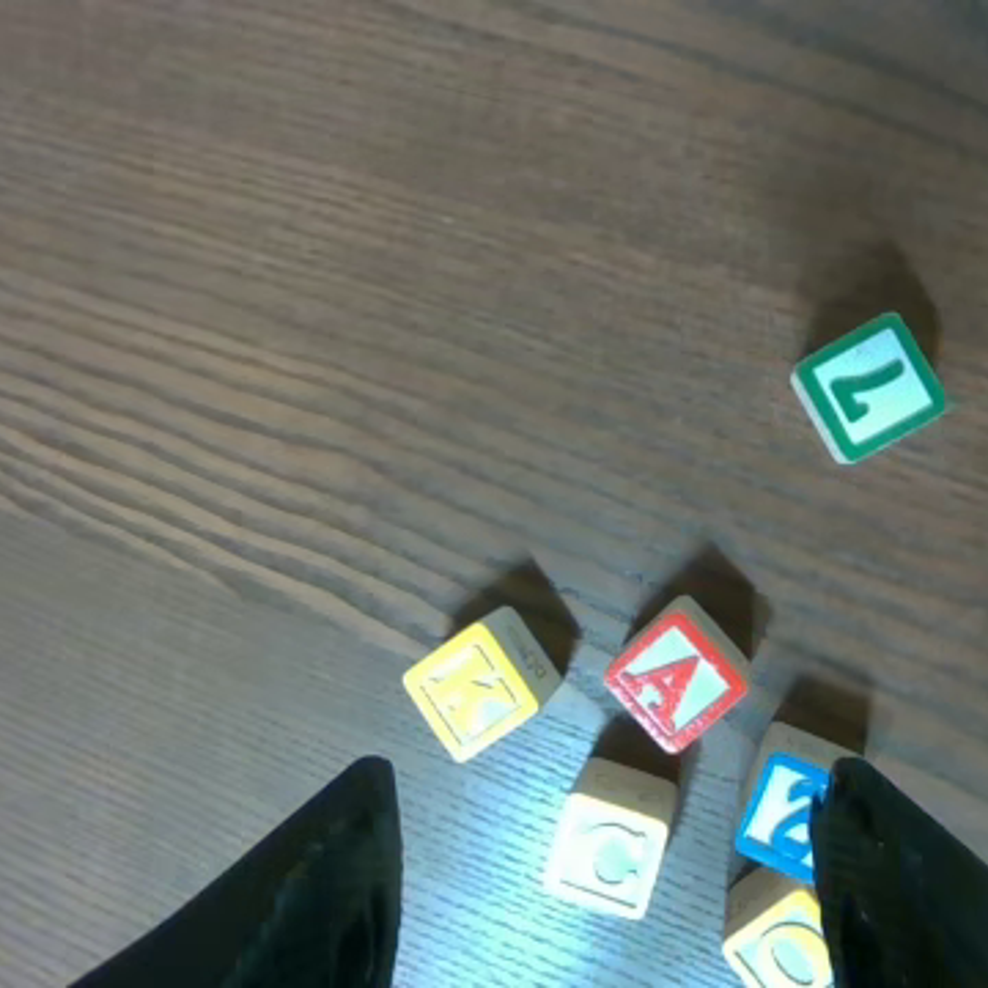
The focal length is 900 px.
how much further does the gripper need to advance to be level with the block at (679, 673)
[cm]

12.3

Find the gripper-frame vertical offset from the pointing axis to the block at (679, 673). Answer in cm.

down by 7.6

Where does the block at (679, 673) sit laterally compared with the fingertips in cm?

right by 2.2

